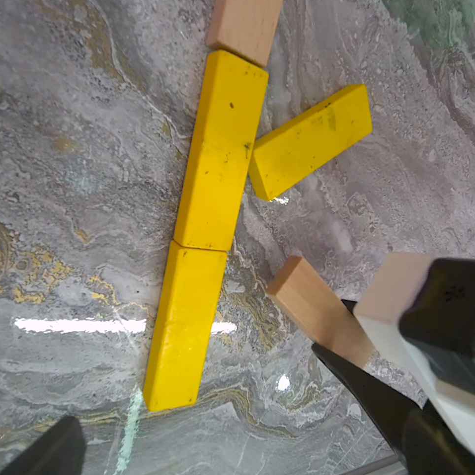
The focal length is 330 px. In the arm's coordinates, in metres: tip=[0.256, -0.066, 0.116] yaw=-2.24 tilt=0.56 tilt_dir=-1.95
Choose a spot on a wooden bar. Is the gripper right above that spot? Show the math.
Wooden bar: pixel (251, 0)
Where the gripper would land: (144, 284)
Gap right in the image ≈ 0.058 m
Gap up in the image ≈ 0.130 m
Image right, in the arm's axes = (cos(yaw), sin(yaw)) = (cos(-2.24), sin(-2.24)) = (-0.620, -0.784)
Image up, in the arm's axes = (-sin(yaw), cos(yaw)) = (0.784, -0.620)
Move = gap right × image right + gap up × image up = 0.058 × (-0.620, -0.784) + 0.130 × (0.784, -0.620) = (0.066, -0.126) m
Goal = tip + move = (0.256, -0.066) + (0.066, -0.126) = (0.322, -0.192) m
Distance to move = √(0.066² + (-0.126)²) = 0.142 m
Lined up (within 0.02 m)? 0.142 ≥ 0.02, so no
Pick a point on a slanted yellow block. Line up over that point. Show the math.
Slanted yellow block: pixel (313, 138)
Where the gripper would land: (144, 284)
Gap right in the image ≈ 0.103 m
Gap up in the image ≈ 0.070 m
Image right, in the arm's axes = (cos(yaw), sin(yaw)) = (cos(-2.24), sin(-2.24)) = (-0.620, -0.784)
Image up, in the arm's axes = (-sin(yaw), cos(yaw)) = (0.784, -0.620)
Move = gap right × image right + gap up × image up = 0.103 × (-0.620, -0.784) + 0.070 × (0.784, -0.620) = (-0.009, -0.124) m
Goal = tip + move = (0.256, -0.066) + (-0.009, -0.124) = (0.247, -0.190) m
Distance to move = √((-0.009)² + (-0.124)²) = 0.124 m
Already lined up (within 0.02 m)? 0.124 ≥ 0.02, so no
